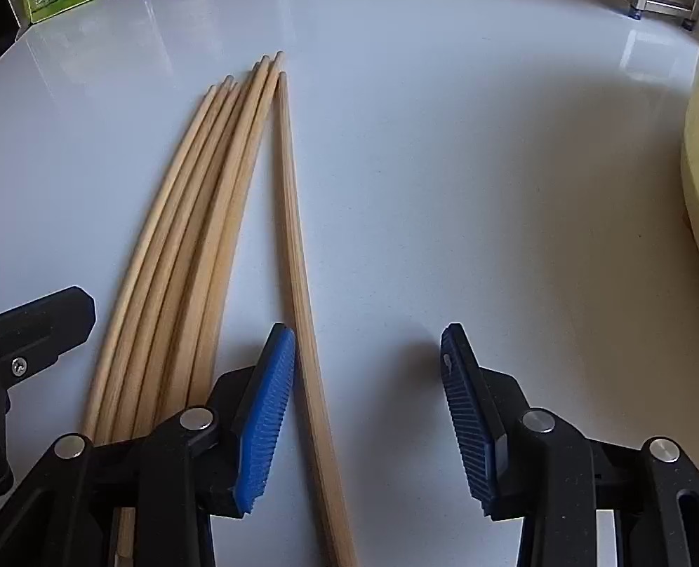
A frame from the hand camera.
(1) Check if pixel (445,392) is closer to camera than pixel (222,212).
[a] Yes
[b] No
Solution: a
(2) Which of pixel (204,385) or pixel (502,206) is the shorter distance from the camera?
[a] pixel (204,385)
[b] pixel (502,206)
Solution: a
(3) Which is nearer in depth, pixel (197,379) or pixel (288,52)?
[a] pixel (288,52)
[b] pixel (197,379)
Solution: b
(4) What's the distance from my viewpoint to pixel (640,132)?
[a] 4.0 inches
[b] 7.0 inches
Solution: b
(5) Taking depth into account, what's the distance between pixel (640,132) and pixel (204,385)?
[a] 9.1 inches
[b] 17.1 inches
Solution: a
